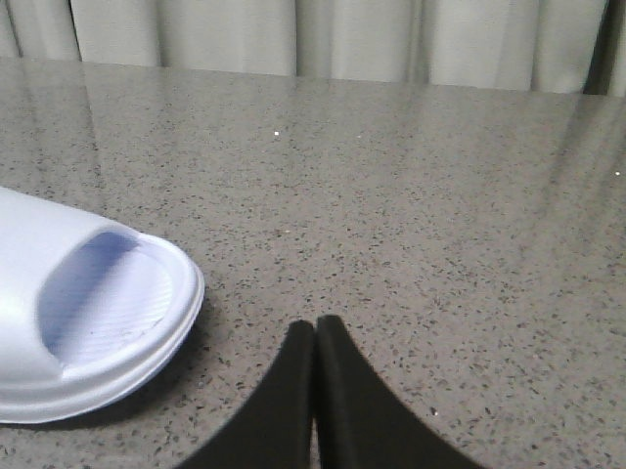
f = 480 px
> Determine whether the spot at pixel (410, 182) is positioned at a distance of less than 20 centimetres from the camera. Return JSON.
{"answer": false}
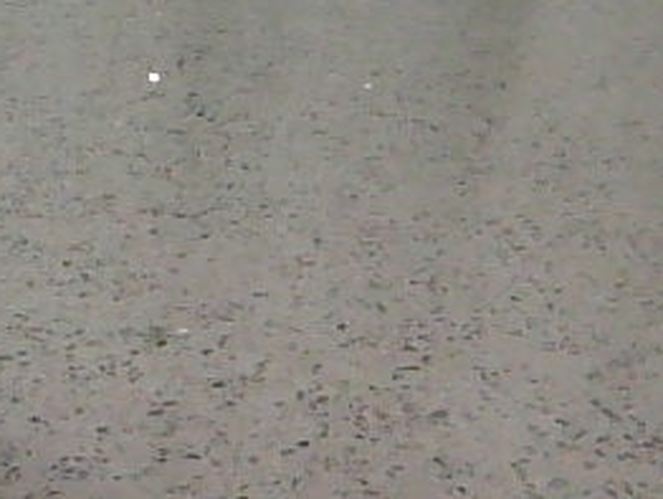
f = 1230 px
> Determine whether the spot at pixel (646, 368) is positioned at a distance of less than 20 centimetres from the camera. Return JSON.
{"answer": false}
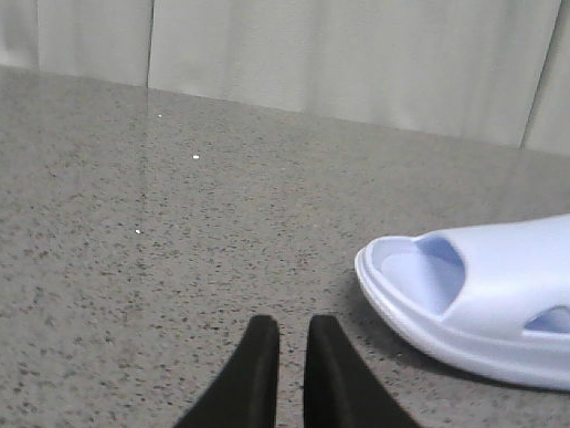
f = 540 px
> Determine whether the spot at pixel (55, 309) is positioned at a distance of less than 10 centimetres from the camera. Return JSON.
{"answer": false}
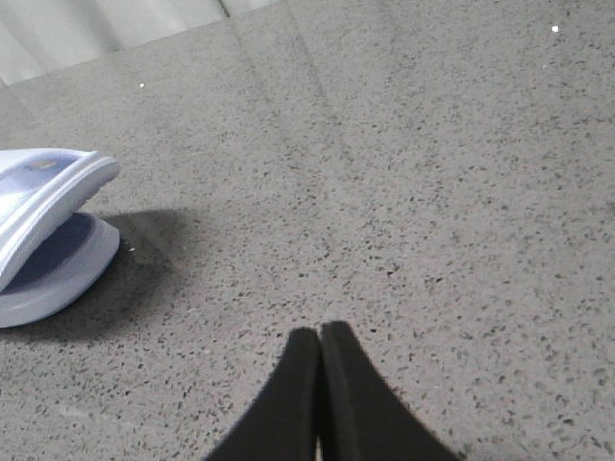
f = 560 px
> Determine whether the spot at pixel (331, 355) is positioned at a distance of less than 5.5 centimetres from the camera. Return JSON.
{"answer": false}
